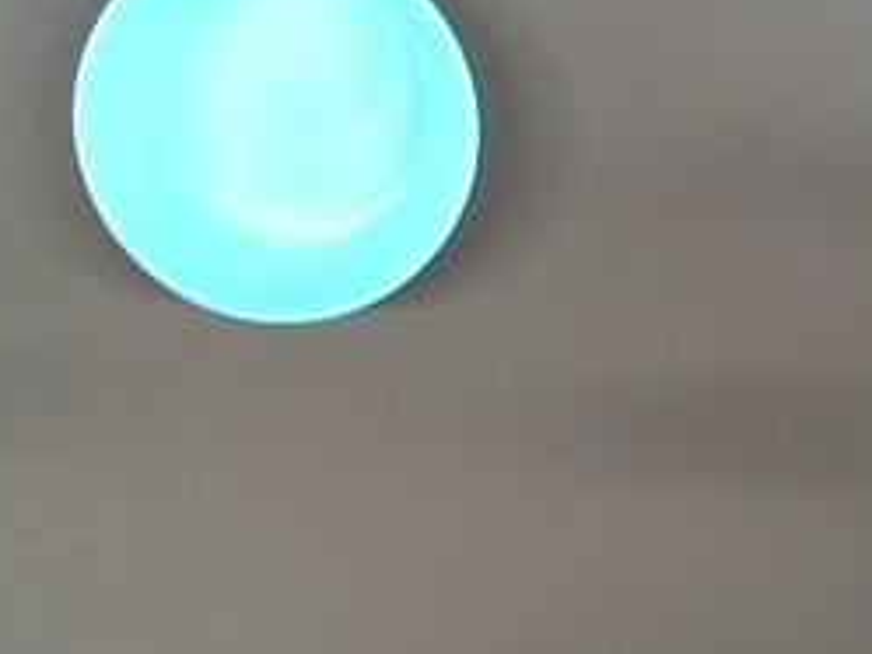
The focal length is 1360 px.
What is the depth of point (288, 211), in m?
0.451
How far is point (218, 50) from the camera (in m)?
0.434
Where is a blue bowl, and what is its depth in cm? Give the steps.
Pixel: (278, 124)
Edge pixels: (71, 124), (481, 124)
Size in pixels = 481 - 71 = 410 px
Actual size ≈ 12.2 cm
Depth = focal length × actual size / size in pixels = 1360 × 12.2 / 410 = 40.5 cm
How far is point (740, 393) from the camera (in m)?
0.482
